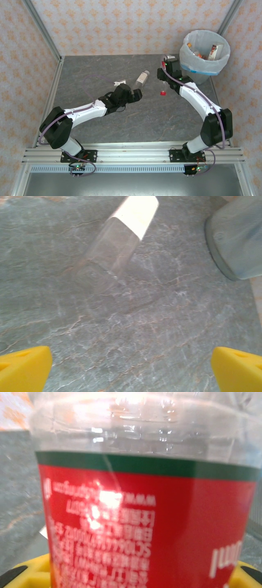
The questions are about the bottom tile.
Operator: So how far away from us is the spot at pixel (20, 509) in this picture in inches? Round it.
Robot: 13 inches
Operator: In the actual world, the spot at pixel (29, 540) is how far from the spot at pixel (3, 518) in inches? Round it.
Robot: 3 inches
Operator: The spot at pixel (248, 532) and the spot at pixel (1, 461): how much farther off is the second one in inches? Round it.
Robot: 5 inches
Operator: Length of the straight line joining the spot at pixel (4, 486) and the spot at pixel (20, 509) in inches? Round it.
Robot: 3 inches
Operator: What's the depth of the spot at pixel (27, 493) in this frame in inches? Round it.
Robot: 14 inches
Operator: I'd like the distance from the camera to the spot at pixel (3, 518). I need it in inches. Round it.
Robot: 13 inches
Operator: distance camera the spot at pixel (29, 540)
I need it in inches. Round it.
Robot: 12 inches
